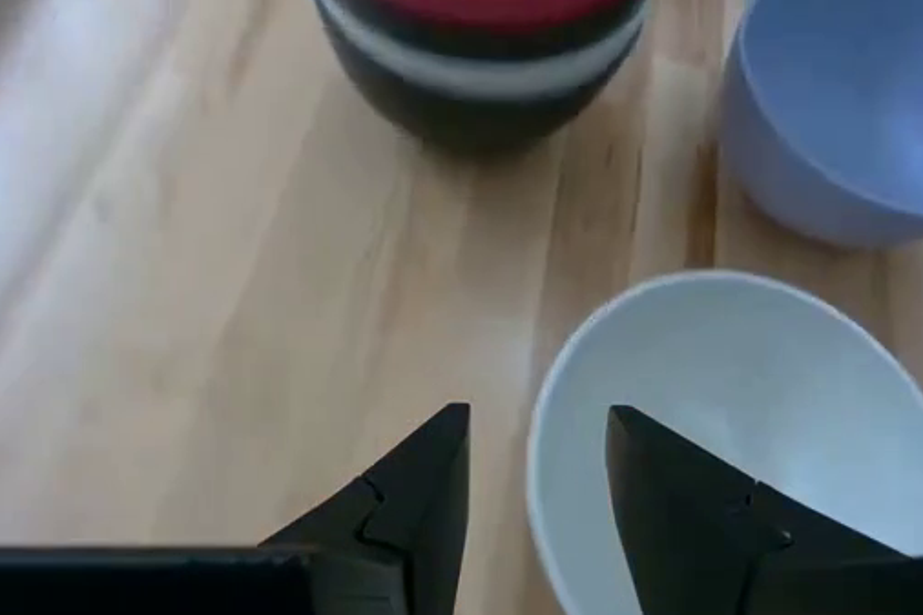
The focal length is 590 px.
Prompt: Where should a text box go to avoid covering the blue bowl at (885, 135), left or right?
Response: left

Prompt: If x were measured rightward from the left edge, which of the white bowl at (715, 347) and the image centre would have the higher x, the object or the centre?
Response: the object

